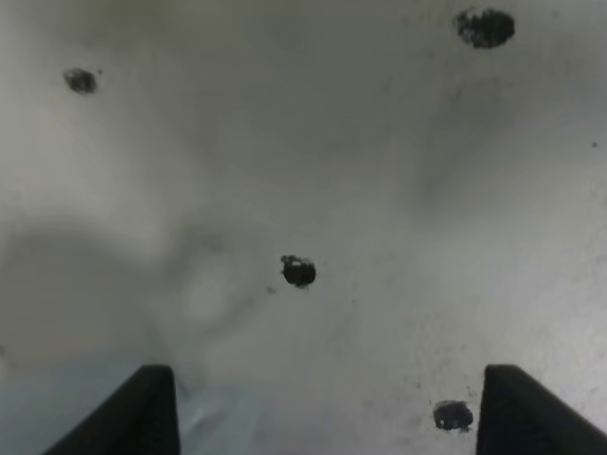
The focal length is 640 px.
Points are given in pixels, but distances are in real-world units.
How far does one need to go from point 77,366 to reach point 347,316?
0.093 m

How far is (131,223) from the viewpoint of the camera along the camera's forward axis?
0.194m

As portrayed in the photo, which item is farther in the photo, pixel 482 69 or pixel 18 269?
pixel 18 269

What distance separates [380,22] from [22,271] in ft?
0.444

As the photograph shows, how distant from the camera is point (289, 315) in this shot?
18.9 centimetres

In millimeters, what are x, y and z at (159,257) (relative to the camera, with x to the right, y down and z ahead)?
(-43, 9, 195)

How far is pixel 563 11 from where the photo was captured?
15.1cm

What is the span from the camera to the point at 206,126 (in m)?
0.180

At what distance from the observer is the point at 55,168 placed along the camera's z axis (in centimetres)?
19.6

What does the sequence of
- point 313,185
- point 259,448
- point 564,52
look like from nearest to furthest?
1. point 564,52
2. point 313,185
3. point 259,448

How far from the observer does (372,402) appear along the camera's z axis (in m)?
0.190

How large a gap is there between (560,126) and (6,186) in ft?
0.528

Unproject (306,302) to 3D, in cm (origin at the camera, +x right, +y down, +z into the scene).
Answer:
(0.1, 2.2, 18.7)

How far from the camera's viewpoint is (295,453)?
0.201 meters

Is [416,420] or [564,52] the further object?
[416,420]

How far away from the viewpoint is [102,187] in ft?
0.635

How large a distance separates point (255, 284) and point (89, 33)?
0.084 meters

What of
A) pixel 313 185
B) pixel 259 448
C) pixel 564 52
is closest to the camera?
pixel 564 52

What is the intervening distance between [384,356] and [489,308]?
33 millimetres

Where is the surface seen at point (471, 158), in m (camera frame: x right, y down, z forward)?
(0.043, -0.018, 0.165)

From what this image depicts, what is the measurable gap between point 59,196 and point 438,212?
0.113 metres

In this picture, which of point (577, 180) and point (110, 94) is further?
point (110, 94)

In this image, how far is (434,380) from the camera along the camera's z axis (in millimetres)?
183
